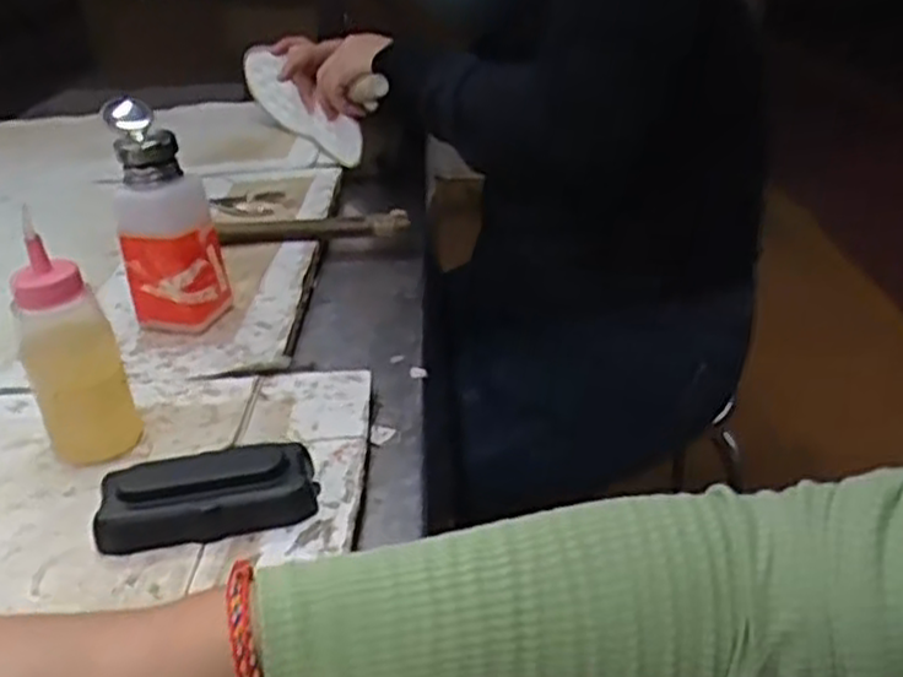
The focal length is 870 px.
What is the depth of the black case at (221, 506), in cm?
44.7
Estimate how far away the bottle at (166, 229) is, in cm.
60.7
